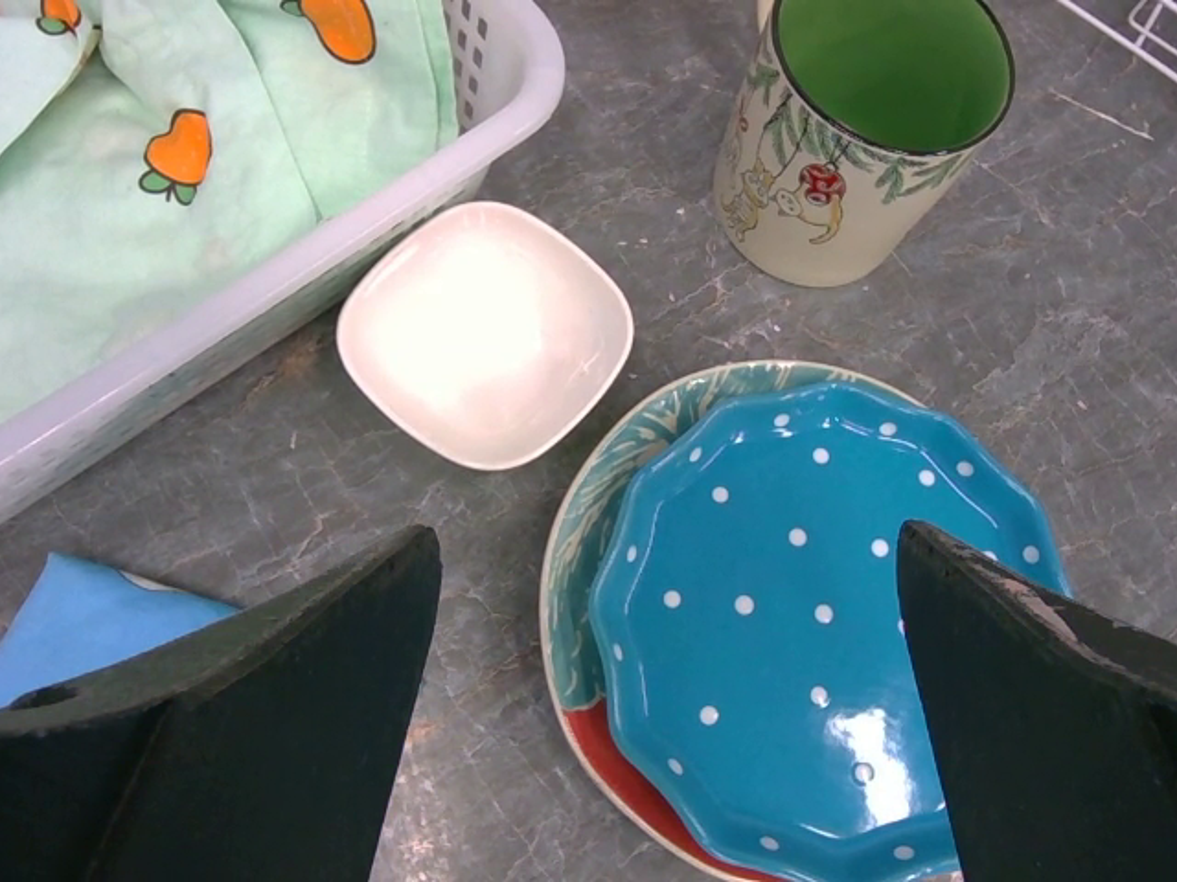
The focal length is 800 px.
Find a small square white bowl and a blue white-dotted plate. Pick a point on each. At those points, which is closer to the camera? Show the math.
Small square white bowl: pixel (486, 322), depth ≈ 34.3 cm
Blue white-dotted plate: pixel (767, 724), depth ≈ 30.9 cm
Compare the depths: 30.9 < 34.3
Closer: blue white-dotted plate
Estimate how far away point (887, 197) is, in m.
0.322
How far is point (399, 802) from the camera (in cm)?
30.5
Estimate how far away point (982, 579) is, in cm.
11.1
